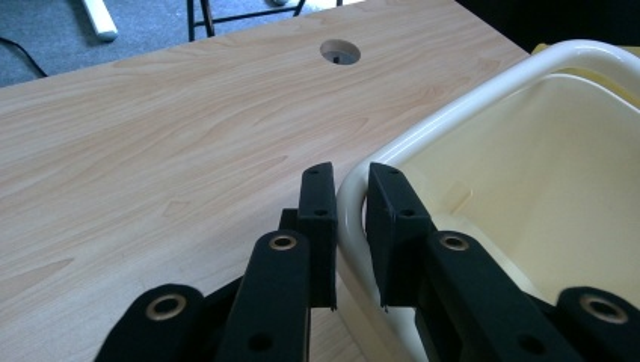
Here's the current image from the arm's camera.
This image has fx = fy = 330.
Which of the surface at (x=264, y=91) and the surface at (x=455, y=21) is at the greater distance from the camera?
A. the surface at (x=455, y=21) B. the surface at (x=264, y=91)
A.
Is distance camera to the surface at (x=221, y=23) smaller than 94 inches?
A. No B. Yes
B.
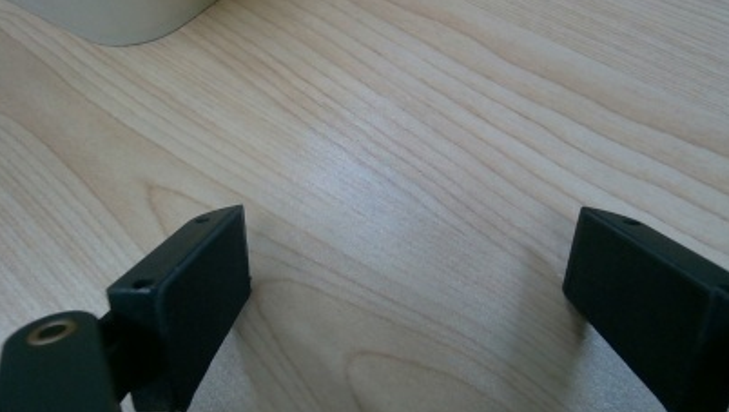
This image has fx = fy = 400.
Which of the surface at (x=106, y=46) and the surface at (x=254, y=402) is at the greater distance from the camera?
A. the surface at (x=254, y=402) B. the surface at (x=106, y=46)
B.
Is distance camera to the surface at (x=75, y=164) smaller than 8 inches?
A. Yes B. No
A.
